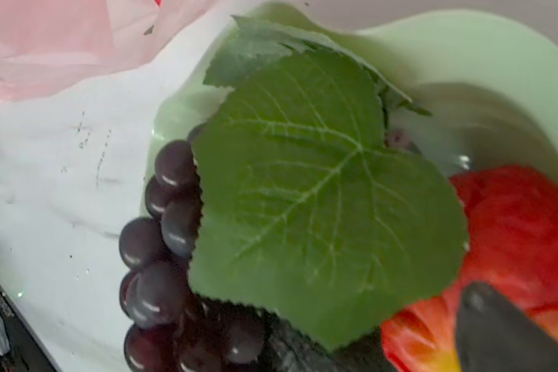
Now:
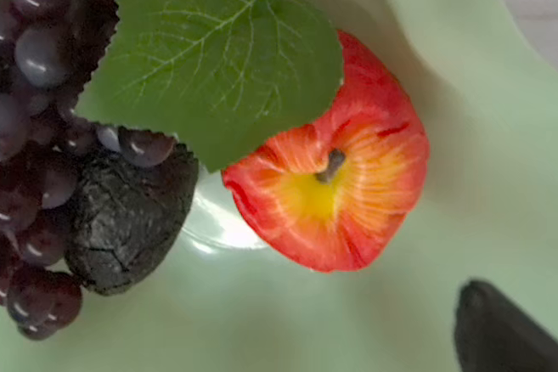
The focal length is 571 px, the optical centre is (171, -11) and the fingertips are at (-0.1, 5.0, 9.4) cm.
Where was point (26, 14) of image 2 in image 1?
[168, 190]
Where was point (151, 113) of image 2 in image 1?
[251, 289]
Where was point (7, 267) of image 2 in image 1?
out of view
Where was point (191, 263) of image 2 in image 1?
out of view
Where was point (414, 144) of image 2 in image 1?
out of view
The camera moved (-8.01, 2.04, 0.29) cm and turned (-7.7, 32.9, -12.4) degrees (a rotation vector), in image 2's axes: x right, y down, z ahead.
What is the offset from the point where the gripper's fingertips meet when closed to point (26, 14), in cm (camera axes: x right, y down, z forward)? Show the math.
Same point in image 1: (168, 190)
Lens distortion: small
Corrected for the turn = (168, 190) rotated by (7.7, -32.9, 12.4) degrees = (-239, 92)
Shift in x = -239 - 26 = -265 px
Pixels from centre = -239 - 171 = -410 px
Depth = (focal length × move right - pixels from centre × move ahead) / shift = (571 × (-8.01) - (-410) × 0.29) / (-265) = (-4573.71 - (-118.9)) / (-265) = -4454.81 / (-265) = 16.8 cm
Right of the camera = (x - centre x) × depth / focal length = (26 - 171) × 16.8 / 571 = -4.3 cm
Down from the camera = (y - centre y) × depth / focal length = (14 - (-11)) × 16.8 / 571 = 0.7 cm
From the fingertips = (right, down, depth) - fingertips = (-4.3, 0.7, 16.8) - (-0.1, 5.0, 9.4) = (-4.2, -4.3, 7.4) cm
Between the fingers? no
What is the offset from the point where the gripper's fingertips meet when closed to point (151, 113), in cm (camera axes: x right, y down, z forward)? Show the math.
Same point in image 1: (251, 289)
Lens distortion: small
Corrected for the turn = (251, 289) rotated by (7.7, -32.9, 12.4) degrees = (-153, 199)
Shift in x = -153 - 151 = -304 px
Pixels from centre = -153 - 171 = -324 px
Depth = (focal length × move right - pixels from centre × move ahead) / shift = (571 × (-8.01) - (-324) × 0.29) / (-304) = (-4573.71 - (-93.96)) / (-304) = -4479.75 / (-304) = 14.7 cm
Right of the camera ≈ -0.5 cm
Down from the camera ≈ 3.0 cm
From the fingertips = (right, down, depth) - fingertips = (-0.5, 3.0, 14.7) - (-0.1, 5.0, 9.4) = (-0.4, -2.0, 5.3) cm
Between the fingers? no
